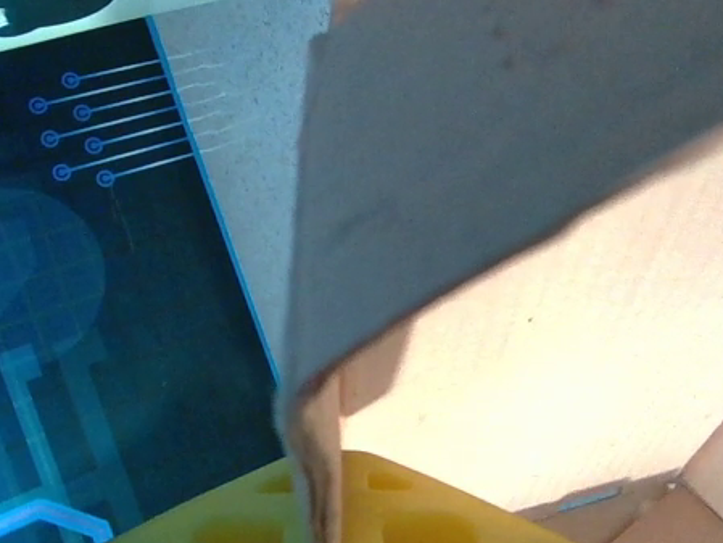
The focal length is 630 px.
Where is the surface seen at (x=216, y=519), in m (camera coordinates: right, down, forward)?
(-0.016, 0.028, 0.071)

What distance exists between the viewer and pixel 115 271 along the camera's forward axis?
2.096ft

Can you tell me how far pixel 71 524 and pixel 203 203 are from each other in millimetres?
348

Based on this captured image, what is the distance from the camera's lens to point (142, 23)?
0.674m

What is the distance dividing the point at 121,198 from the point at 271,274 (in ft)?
0.758

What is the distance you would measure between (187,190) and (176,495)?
320 millimetres

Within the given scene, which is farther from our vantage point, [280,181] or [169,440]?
[169,440]

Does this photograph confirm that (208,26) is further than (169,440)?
No

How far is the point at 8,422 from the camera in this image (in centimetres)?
58.9

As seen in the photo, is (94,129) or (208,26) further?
(94,129)

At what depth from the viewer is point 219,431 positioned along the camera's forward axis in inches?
26.20

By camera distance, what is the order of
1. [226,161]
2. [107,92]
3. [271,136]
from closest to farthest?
[271,136]
[226,161]
[107,92]

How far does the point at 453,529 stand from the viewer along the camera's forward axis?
7.2cm

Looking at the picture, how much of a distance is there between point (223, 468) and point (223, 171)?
0.316 meters

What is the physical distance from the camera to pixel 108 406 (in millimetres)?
626

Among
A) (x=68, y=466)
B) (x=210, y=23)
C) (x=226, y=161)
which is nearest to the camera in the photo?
(x=210, y=23)

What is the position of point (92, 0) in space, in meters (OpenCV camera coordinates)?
(-0.087, -0.087, 0.195)

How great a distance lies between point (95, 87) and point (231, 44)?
0.302 metres

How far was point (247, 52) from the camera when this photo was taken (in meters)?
0.396

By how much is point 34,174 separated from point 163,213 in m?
0.133

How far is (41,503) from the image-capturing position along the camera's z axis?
59.4 cm

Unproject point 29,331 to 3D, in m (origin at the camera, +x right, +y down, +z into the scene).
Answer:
(-0.327, 0.059, 0.603)

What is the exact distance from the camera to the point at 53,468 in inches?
23.69
